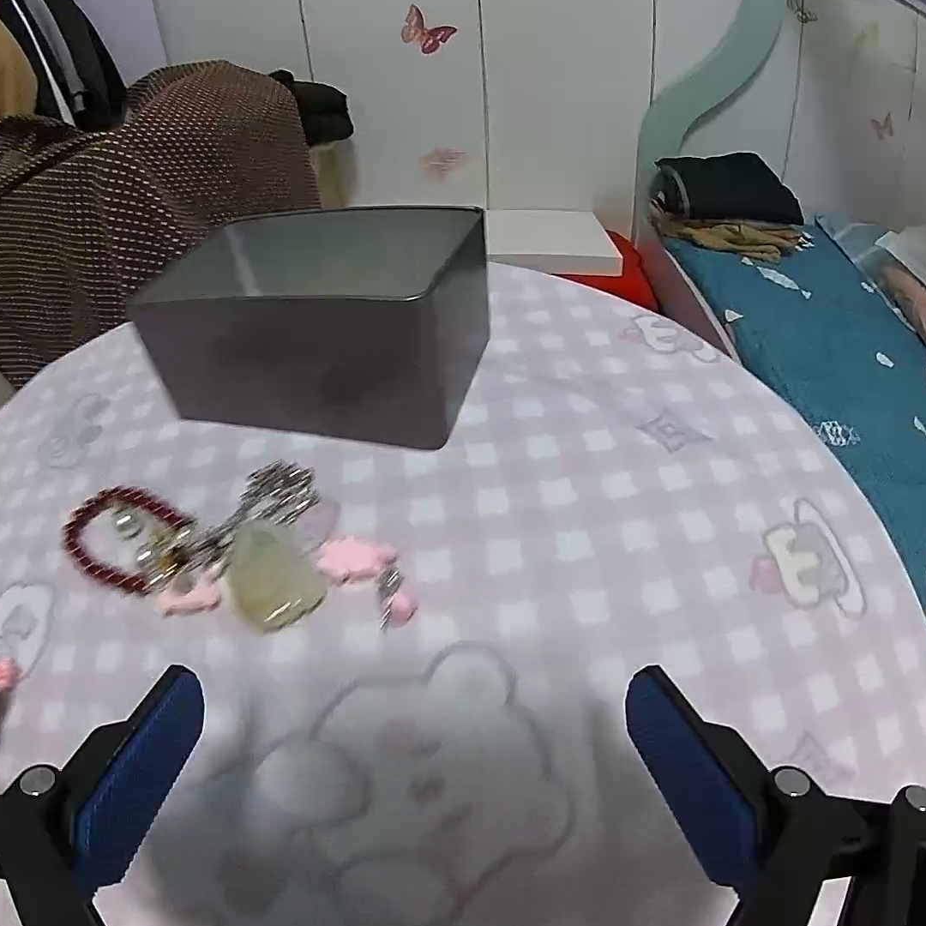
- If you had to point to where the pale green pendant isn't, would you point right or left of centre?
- Right
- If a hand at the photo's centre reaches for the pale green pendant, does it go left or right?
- Left
